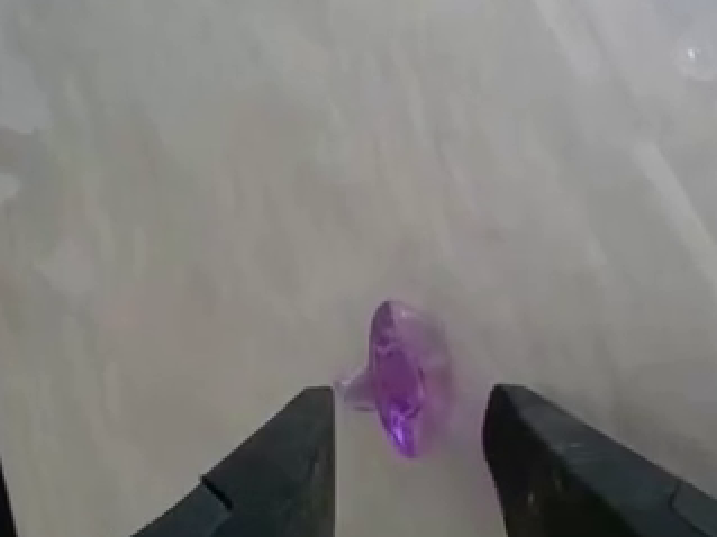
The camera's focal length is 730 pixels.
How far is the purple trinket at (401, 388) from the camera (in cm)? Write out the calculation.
Physical span ≈ 1.9 cm
Endpoints: (382, 430), (433, 318)
Span in pixels = sqrt((433 - 382)^2 + (430 - 318)^2) = 123 px
Distance from the camera = focal length * physical span / span in pixels = 730 * 1.9 / 123 = 11.3 cm
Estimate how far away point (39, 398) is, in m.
0.173
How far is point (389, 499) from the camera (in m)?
0.109
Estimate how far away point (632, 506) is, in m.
0.071
